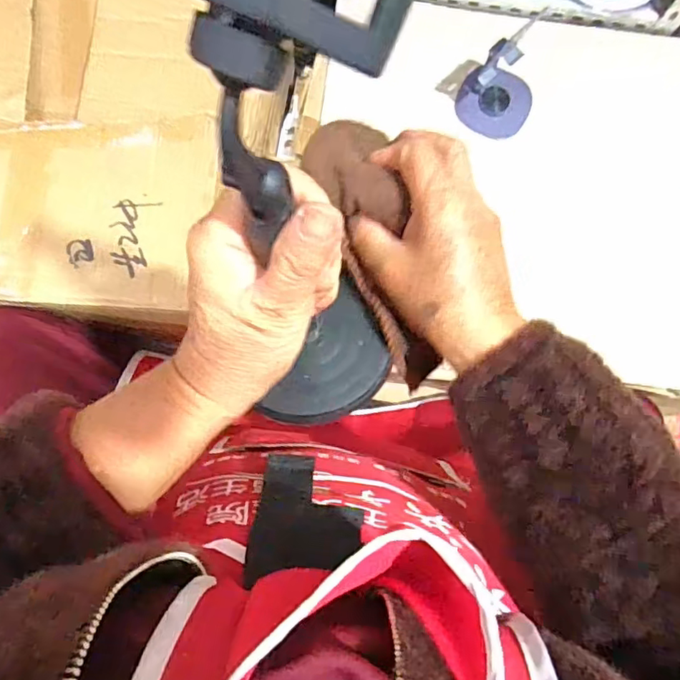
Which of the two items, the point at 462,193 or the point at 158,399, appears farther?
the point at 462,193

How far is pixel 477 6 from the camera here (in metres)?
0.664

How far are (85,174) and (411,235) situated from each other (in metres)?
0.411

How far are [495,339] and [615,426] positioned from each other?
0.073 m

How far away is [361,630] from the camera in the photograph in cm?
20.3

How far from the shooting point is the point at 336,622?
20.3 centimetres

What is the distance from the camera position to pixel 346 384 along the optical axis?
1.103 ft

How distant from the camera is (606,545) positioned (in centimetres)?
27.5

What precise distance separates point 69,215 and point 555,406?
497 mm

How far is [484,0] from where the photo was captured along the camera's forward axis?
2.167 ft

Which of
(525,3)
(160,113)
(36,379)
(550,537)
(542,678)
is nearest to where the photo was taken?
(542,678)

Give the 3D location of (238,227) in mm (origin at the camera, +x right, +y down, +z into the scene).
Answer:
(-44, -49, 241)

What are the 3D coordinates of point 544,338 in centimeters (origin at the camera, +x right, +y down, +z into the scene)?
(10.9, -0.1, 30.1)

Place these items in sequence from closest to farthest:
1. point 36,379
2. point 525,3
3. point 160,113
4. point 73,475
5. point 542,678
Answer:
1. point 542,678
2. point 73,475
3. point 36,379
4. point 160,113
5. point 525,3

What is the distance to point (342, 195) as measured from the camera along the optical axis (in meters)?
0.342

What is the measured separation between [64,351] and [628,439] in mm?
489

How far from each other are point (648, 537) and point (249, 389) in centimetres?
20.5

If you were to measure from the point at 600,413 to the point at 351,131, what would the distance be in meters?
0.230

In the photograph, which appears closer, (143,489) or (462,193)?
(143,489)

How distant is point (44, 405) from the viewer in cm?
27.6

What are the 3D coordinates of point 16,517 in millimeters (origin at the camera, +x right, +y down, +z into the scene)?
(-143, 78, 242)

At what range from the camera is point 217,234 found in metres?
0.240

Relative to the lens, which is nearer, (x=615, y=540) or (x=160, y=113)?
(x=615, y=540)
